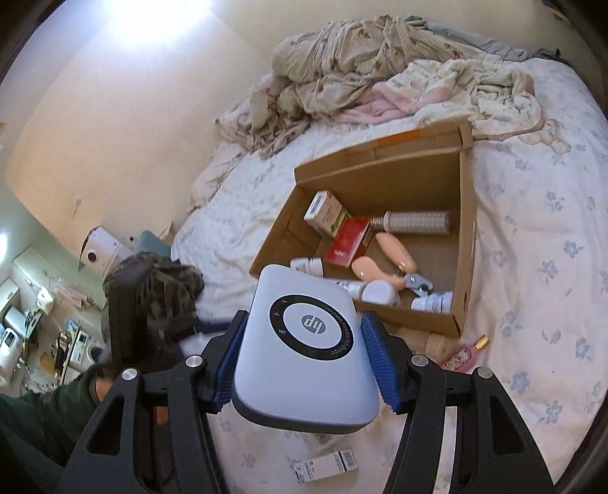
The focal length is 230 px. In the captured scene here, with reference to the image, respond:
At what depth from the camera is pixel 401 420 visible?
194 mm

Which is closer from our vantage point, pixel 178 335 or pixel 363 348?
pixel 363 348

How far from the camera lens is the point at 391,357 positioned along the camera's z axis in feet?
0.264

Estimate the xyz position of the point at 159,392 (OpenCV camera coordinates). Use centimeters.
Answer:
(-5.2, 4.9, 6.1)

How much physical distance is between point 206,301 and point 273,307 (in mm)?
407

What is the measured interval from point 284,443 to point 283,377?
239mm

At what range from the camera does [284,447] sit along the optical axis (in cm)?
22.3

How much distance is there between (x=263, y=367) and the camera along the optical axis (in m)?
0.083

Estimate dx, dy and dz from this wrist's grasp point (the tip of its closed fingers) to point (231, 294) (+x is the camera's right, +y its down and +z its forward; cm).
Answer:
(-14.5, 4.0, 31.7)

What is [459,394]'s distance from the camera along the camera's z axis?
6.1 cm

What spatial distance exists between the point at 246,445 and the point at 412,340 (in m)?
0.263

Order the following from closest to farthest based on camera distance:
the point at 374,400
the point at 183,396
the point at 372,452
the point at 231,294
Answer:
the point at 183,396 → the point at 374,400 → the point at 372,452 → the point at 231,294

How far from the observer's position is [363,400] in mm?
81

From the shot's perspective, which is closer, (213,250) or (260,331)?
(260,331)

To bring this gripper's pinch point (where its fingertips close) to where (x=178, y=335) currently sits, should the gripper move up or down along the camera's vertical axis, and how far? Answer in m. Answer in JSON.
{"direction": "down", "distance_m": 0.058}

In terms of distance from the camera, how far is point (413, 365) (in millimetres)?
73

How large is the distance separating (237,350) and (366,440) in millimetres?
215

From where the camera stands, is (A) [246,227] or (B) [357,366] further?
(A) [246,227]

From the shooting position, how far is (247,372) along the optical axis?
79 millimetres

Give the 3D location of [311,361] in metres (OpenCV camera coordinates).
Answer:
(0.003, 0.045, 0.092)

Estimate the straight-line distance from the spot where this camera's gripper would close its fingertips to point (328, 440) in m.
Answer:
0.198

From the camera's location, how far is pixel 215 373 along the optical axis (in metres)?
0.073

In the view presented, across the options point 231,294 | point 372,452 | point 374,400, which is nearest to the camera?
point 374,400

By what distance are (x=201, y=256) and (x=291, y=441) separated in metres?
0.504

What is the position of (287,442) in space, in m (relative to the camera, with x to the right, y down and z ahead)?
(-0.021, 0.236, 0.225)

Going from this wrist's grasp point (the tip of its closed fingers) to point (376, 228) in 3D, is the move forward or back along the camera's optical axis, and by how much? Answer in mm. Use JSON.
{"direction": "forward", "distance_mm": 200}

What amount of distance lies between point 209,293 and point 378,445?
430mm
